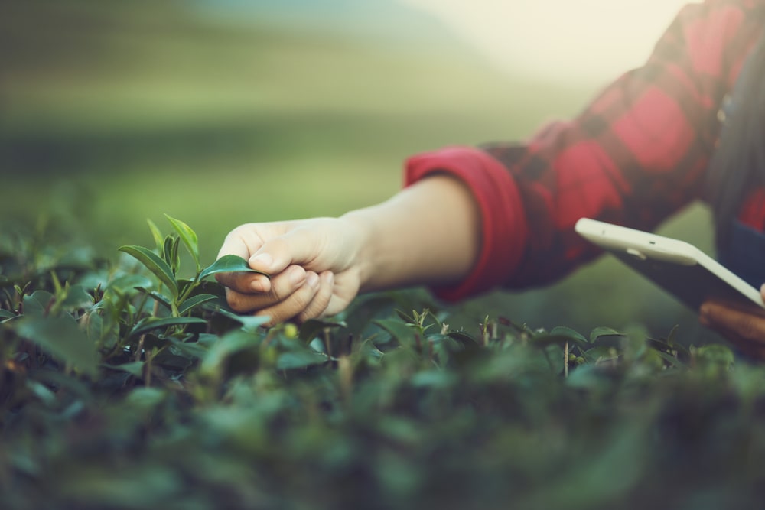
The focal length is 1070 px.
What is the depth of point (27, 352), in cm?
89.3
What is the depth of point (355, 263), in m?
1.195
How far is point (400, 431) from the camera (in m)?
0.734
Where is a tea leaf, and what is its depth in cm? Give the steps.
Pixel: (59, 339)
Endpoints: (20, 318), (95, 359)
Apparent size = √((95 - 20)² + (359 - 318)²) = 85 px
Physical size ≈ 6.5 cm
Depth = focal length × physical size / apparent size = 1070 × 6.5 / 85 = 81.8 cm
